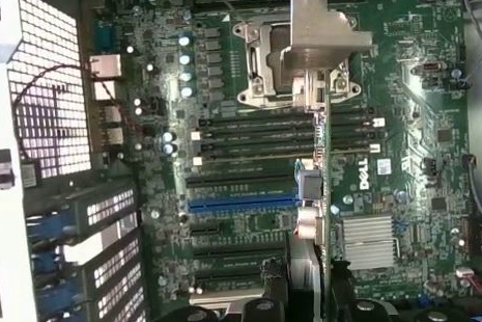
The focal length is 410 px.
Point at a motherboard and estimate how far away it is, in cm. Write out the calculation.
Position in the image: (219, 136)
Edges: (102, 140), (466, 116)
Apparent size = √((466 - 102)² + (140 - 116)²) = 365 px
Physical size ≈ 30.3 cm
Depth = focal length × physical size / apparent size = 410 × 30.3 / 365 = 34.0 cm
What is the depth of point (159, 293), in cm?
35.3
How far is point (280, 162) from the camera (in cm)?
34.6
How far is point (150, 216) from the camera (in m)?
0.35
